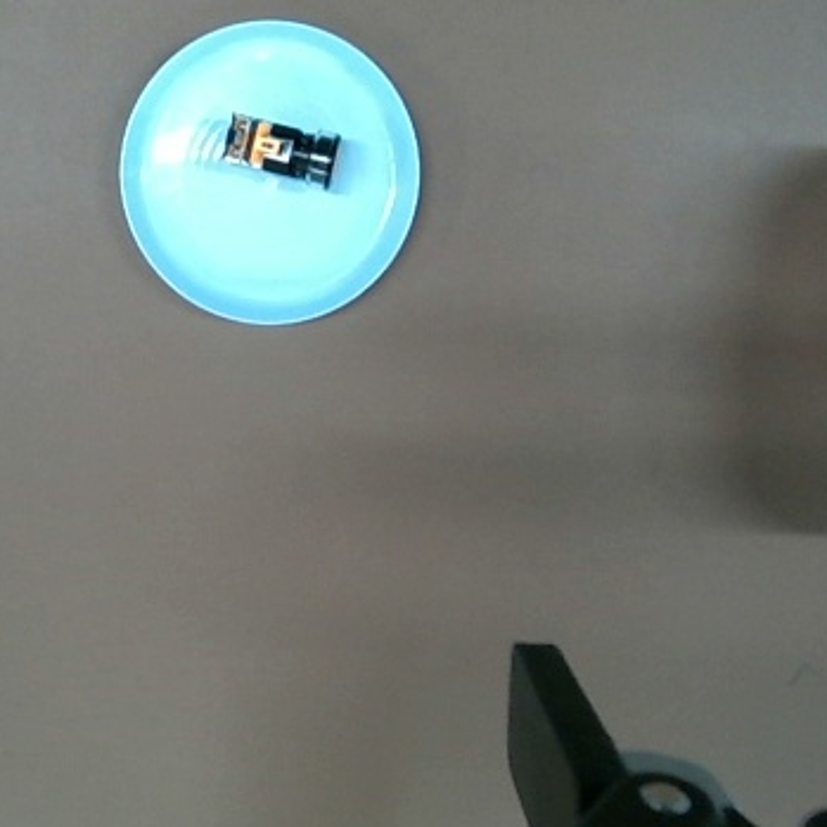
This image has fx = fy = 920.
would 21 centimetres of forward travel leave the gripper short of the blue plate at <259, 247>
Write 1 for yes and 0 for no.
1
In the gripper's own coordinates, how far up or down is the blue plate at <259, 247> from its approach axis, in centimetres?
8.8 up
